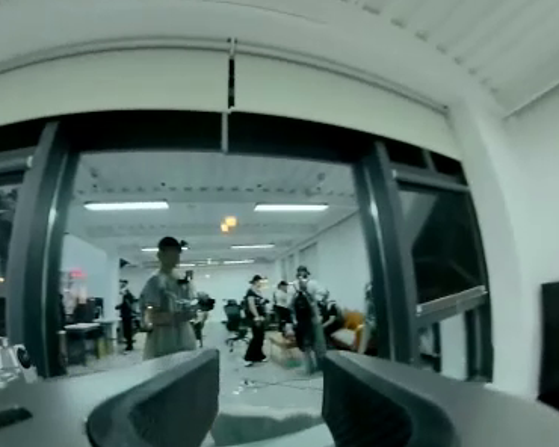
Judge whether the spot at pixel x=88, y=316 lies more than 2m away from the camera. yes
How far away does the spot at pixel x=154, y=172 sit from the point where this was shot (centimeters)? Roughly 259.1cm.
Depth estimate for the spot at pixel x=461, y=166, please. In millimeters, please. 1397mm, roughly.
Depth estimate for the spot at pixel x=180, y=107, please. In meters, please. 0.848m, roughly.
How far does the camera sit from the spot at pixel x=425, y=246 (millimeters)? About 1134mm from the camera.
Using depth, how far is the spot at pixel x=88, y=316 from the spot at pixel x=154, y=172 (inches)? 142.6in or so.
